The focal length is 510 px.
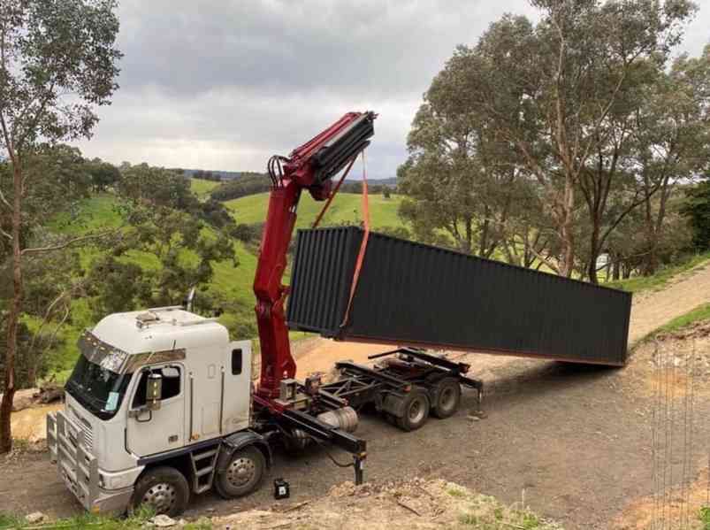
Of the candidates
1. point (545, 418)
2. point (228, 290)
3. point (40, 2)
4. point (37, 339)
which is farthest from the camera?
point (228, 290)

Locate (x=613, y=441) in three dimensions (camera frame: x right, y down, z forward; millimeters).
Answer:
(5246, 3575, 10406)

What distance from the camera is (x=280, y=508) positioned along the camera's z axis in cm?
751

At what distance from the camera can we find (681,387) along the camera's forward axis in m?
12.9

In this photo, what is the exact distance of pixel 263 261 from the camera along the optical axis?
978 cm

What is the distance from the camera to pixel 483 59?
23016mm

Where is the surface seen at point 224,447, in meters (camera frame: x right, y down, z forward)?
(-2.08, 2.90, 8.14)

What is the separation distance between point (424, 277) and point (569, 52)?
54.4 ft

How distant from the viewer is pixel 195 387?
7.80 m

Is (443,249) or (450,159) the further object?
(450,159)

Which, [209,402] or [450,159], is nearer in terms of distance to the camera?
[209,402]

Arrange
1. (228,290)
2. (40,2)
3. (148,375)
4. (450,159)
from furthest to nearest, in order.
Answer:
(228,290) → (450,159) → (40,2) → (148,375)

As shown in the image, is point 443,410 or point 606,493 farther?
point 443,410

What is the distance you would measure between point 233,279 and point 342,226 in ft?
126

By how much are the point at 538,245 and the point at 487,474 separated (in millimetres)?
28754

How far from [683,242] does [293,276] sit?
105 feet

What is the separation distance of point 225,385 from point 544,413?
774 centimetres

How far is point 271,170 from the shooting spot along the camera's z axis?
31.9 ft

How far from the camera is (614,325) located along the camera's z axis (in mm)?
14117

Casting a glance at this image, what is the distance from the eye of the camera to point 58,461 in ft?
26.6

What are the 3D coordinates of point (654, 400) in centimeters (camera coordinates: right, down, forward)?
(728, 329, 1245)

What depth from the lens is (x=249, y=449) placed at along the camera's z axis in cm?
843

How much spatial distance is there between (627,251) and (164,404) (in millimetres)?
33753
